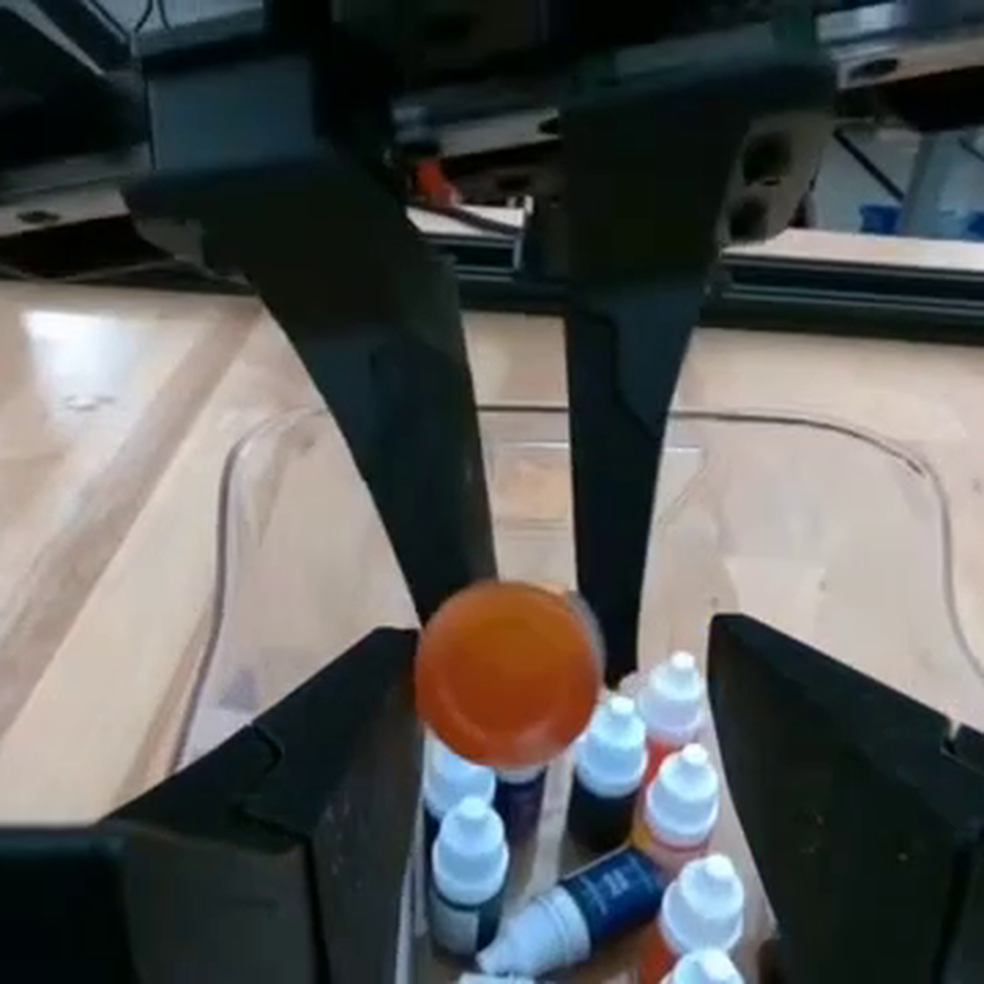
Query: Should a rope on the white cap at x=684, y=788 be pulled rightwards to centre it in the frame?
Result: No
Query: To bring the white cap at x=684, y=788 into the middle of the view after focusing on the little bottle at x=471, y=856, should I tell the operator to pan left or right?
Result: Right
